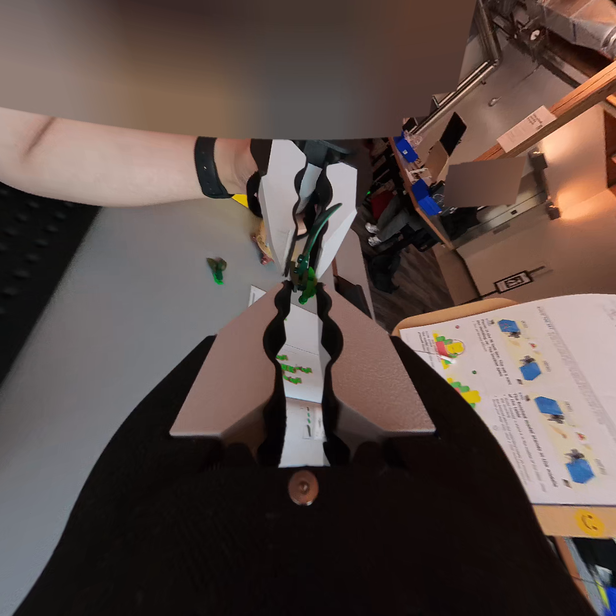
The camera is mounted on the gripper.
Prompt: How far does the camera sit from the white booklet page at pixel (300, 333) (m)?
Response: 0.531 m

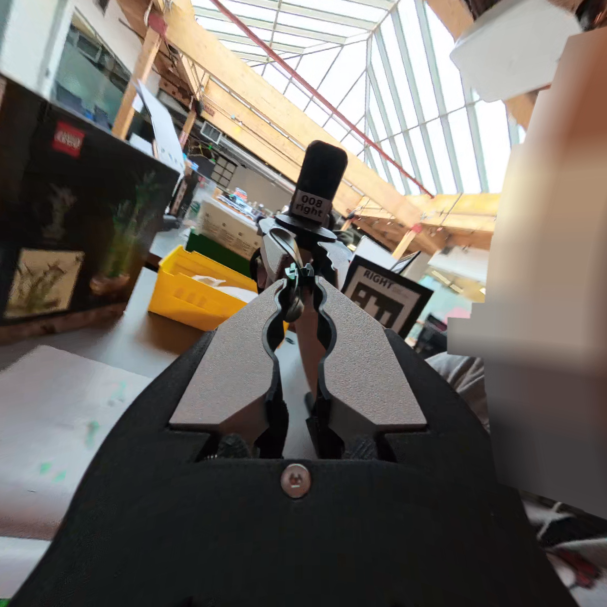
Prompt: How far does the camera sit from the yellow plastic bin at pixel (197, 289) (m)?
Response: 0.501 m

